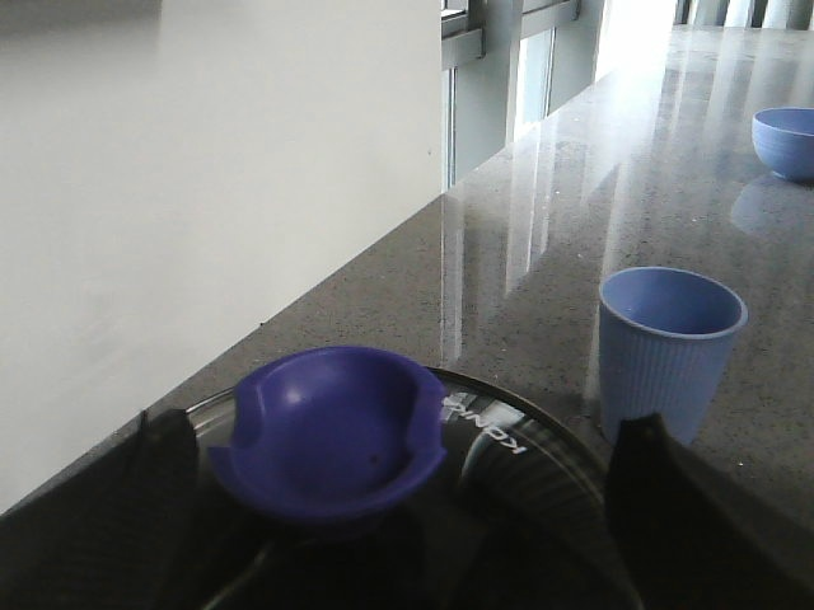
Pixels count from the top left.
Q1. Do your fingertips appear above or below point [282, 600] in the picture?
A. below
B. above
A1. B

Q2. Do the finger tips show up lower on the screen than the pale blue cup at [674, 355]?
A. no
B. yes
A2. B

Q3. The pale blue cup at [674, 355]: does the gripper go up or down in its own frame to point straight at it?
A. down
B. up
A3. A

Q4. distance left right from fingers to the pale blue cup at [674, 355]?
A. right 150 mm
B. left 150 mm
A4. A

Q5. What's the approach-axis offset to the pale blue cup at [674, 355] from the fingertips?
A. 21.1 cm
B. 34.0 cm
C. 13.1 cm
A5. A

